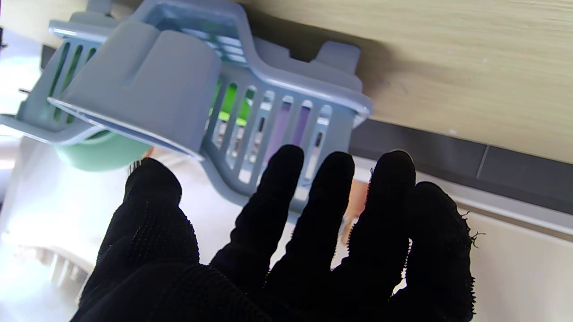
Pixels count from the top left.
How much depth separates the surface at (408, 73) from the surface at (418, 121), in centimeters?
17.9 cm

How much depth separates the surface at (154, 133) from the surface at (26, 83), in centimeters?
87.5 cm

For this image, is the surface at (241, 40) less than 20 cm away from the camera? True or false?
False

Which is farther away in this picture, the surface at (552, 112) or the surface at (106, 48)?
The surface at (552, 112)

